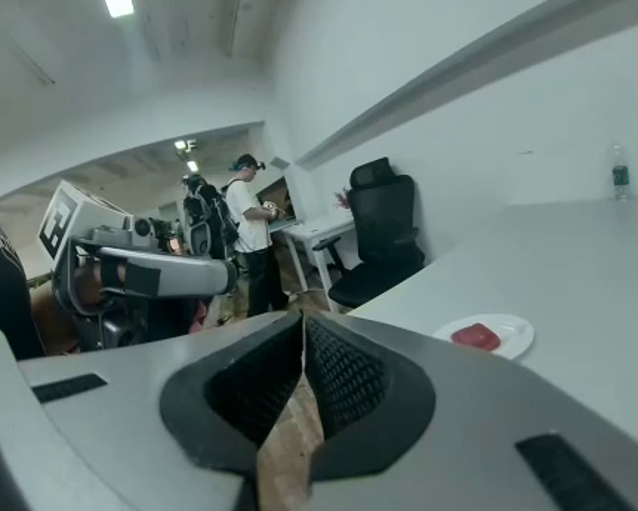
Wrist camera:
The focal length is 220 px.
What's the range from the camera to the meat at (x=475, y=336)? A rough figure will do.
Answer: 34 cm
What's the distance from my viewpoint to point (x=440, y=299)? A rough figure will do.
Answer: 50 cm
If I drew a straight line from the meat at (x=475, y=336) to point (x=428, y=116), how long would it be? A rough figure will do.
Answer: 119 cm
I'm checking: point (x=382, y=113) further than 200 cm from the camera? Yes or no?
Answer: No
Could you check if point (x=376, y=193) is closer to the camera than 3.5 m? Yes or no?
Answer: Yes
